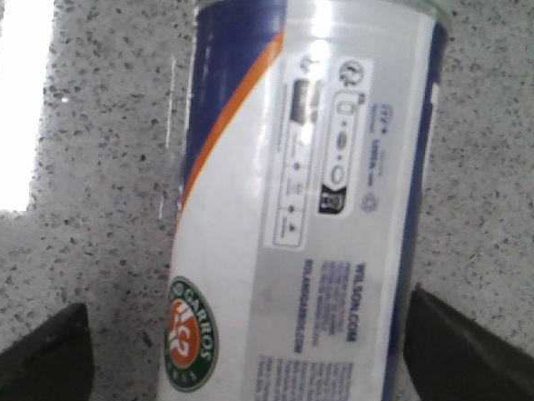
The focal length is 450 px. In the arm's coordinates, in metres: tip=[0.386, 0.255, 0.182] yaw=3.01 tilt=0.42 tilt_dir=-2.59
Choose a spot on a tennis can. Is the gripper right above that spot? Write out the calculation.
Tennis can: pixel (312, 97)
Going straight down, the gripper lands at: (252, 330)
Error right in the picture ≈ 0.004 m
Error up in the picture ≈ 0.055 m
Picture right, in the arm's axes = (cos(yaw), sin(yaw)) = (cos(3.01), sin(3.01)) = (-0.991, 0.131)
Picture up, in the arm's axes = (-sin(yaw), cos(yaw)) = (-0.131, -0.991)
Move = error right * picture right + error up * picture up = 0.004 * (-0.991, 0.131) + 0.055 * (-0.131, -0.991) = (-0.011, -0.054) m
Goal = tip + move = (0.386, 0.255) + (-0.011, -0.054) = (0.375, 0.201) m
Length of the move = sqrt((-0.011)^2 + (-0.054)^2) = 0.055 m
Lined up (within 0.02 m)? 0.055 >= 0.02, so no
